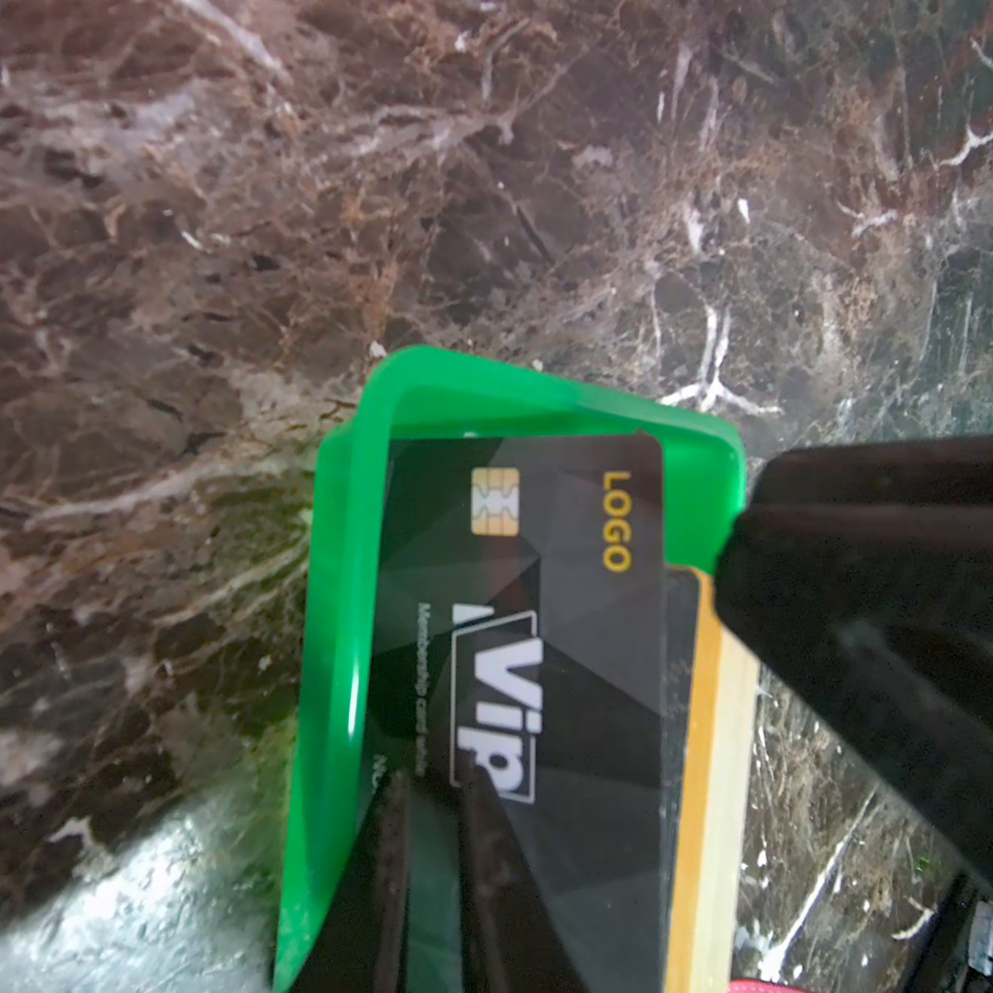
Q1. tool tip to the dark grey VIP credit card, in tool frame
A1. 0.015 meters right / 0.018 meters up / 0.009 meters forward.

